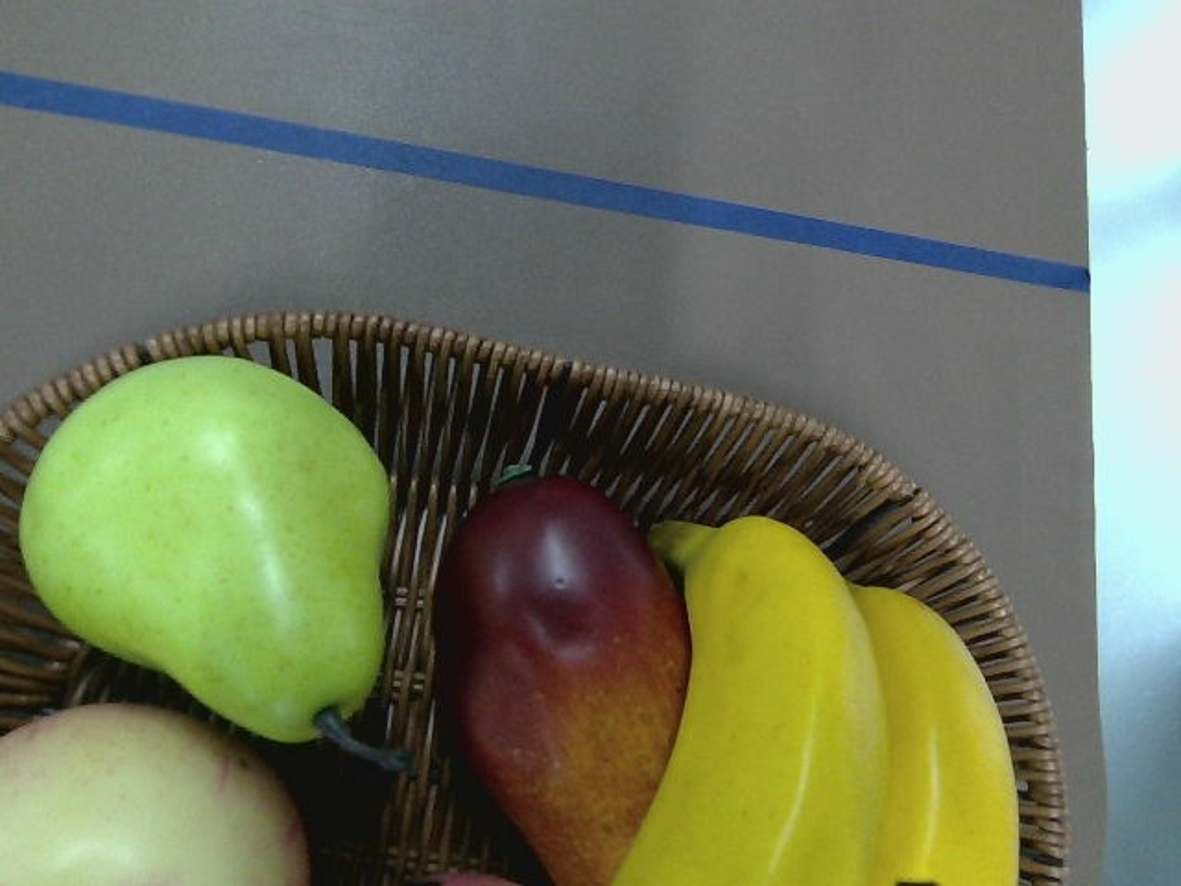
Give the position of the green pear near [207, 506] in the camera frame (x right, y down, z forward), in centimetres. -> (-7.6, 1.3, 16.9)
